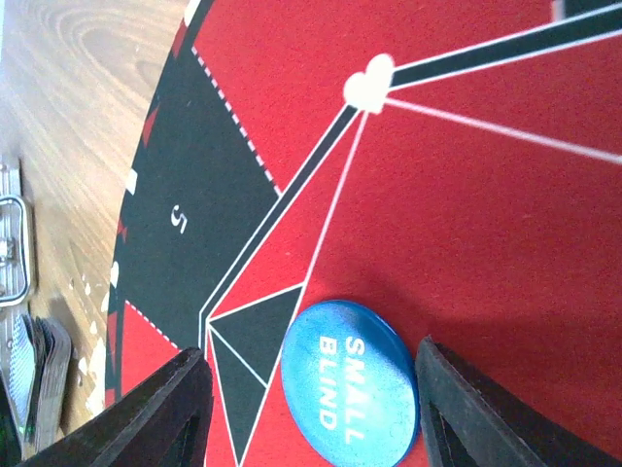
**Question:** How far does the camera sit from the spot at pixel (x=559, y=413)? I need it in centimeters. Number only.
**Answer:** 7.7

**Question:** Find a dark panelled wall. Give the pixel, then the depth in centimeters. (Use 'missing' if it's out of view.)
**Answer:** missing

